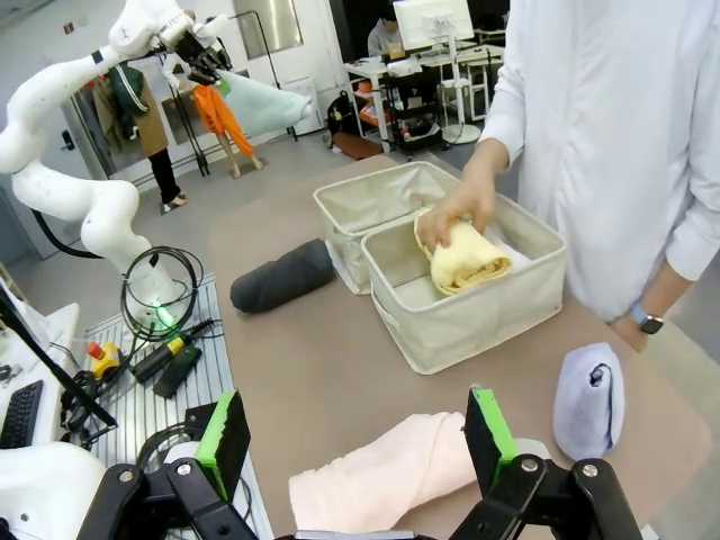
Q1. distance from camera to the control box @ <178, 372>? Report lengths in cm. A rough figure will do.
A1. roughly 89 centimeters

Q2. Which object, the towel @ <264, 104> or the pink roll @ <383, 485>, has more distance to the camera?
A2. the towel

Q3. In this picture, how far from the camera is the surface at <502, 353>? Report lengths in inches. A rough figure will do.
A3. roughly 24 inches

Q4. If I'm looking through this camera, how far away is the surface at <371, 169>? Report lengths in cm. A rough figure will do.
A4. roughly 119 centimeters

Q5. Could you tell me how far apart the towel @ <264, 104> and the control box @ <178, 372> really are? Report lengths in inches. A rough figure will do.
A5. roughly 26 inches

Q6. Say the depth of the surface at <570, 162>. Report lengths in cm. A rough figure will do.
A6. roughly 58 centimeters

